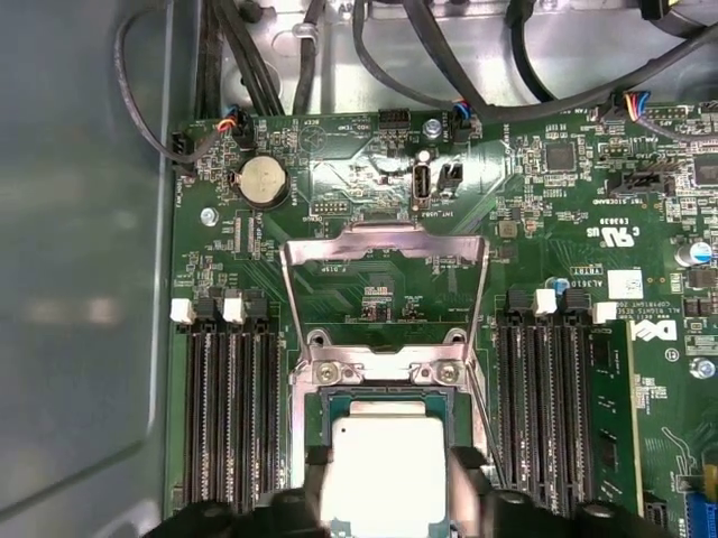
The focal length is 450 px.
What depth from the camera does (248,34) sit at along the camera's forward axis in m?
0.206

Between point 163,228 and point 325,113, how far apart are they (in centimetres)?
8.4

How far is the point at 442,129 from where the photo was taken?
7.32 inches

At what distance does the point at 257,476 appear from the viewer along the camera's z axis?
0.174m

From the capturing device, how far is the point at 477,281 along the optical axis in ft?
0.588

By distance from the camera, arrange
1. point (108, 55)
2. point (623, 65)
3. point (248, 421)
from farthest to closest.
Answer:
point (623, 65)
point (248, 421)
point (108, 55)

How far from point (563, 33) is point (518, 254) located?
109 millimetres

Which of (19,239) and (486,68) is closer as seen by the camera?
(19,239)

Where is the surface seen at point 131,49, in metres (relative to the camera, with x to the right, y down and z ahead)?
(-0.084, -0.084, 0.163)

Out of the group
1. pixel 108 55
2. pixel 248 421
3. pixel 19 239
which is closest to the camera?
pixel 19 239

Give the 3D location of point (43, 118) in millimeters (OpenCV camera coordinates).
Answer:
(-88, -44, 122)

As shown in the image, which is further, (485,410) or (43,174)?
(485,410)

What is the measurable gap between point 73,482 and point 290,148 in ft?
0.465

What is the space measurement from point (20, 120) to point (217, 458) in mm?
133

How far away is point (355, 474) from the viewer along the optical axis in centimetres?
16.4

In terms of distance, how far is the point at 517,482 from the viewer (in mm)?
168

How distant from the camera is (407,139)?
0.613 ft

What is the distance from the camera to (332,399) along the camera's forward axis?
0.563ft

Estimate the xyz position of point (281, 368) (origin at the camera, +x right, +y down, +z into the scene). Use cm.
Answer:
(-3.1, 3.8, 17.9)

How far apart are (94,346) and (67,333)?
0.52 inches

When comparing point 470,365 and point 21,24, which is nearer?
point 21,24

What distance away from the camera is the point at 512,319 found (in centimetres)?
16.2

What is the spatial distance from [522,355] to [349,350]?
67 mm
